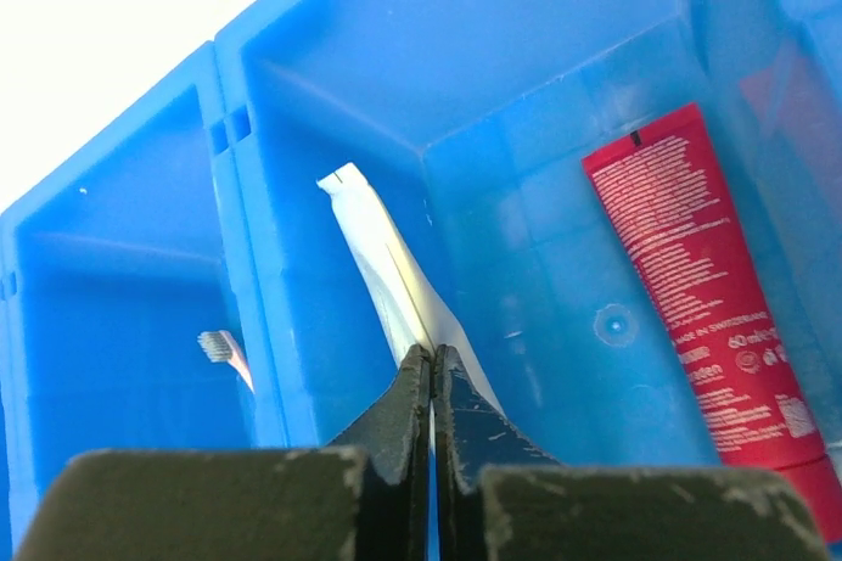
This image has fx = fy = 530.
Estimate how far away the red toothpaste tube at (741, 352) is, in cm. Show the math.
True span ≈ 14.9 cm
Endpoints: (638, 131), (831, 542)
Span in pixels = sqrt((831 - 638)^2 + (542 - 131)^2) = 454 px
Depth = focal length * true span / span in pixels = 530 * 14.9 / 454 = 17.4 cm
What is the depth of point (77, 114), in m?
0.393
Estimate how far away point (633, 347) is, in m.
0.206
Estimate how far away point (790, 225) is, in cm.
16.2
